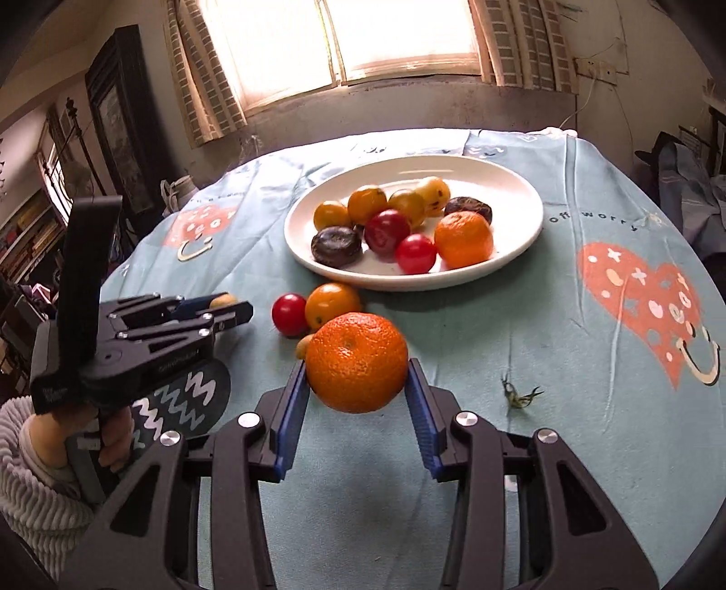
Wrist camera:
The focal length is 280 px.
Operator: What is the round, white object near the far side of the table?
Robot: A plate
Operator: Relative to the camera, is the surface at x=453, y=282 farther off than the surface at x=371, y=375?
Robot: yes
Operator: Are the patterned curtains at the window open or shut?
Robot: Open
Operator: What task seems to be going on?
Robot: Picking up fruit with grippers
